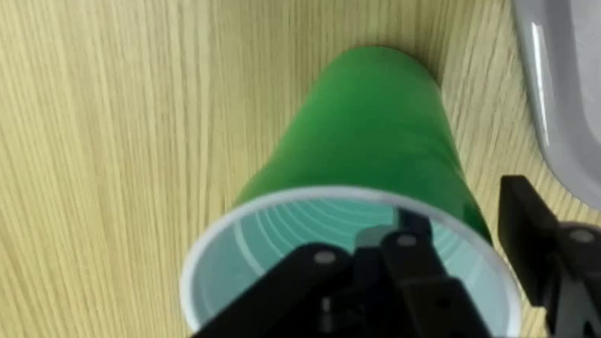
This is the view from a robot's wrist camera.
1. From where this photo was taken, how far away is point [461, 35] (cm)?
22.3 centimeters.
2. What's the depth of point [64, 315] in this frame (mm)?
386 millimeters.
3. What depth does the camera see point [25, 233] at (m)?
0.349 meters.
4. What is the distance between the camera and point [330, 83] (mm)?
208 millimeters.
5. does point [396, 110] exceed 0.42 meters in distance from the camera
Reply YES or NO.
NO.
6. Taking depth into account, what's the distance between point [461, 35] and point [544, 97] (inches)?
1.6 inches.
